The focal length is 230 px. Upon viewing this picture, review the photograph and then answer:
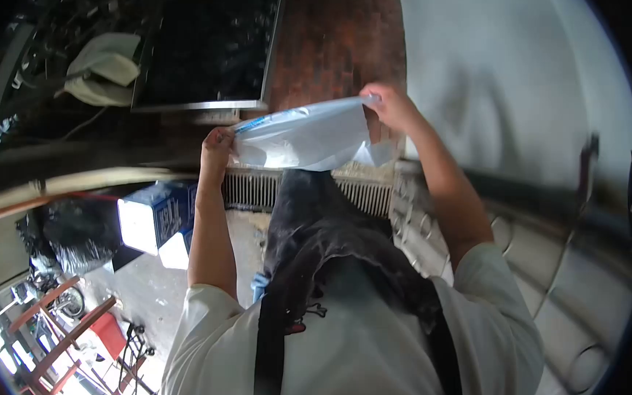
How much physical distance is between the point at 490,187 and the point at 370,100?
37.3cm

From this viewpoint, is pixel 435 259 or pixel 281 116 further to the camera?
pixel 435 259

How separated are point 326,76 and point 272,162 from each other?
84.0 cm

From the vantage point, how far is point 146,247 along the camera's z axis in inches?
31.95

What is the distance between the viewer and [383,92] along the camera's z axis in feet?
1.217

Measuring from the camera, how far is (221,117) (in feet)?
2.656

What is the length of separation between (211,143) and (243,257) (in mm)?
1246

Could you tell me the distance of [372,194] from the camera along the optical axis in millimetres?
1501

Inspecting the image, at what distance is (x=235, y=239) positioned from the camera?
149.7 centimetres

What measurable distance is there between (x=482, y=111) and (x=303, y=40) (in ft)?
3.483

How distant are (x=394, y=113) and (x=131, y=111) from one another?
0.997 metres

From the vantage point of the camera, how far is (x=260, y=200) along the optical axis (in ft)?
4.710

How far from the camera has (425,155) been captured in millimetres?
360

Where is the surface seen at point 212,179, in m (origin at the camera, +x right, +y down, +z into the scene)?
(-0.208, -0.038, 0.419)

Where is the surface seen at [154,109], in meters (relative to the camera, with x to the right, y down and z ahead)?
(-0.649, -0.363, 0.685)

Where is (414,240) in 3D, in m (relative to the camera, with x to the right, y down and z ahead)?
(0.453, 0.192, 0.942)

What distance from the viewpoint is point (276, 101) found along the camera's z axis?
119.3 cm

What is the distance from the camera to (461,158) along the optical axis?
627mm

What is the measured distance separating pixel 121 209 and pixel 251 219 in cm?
85.2
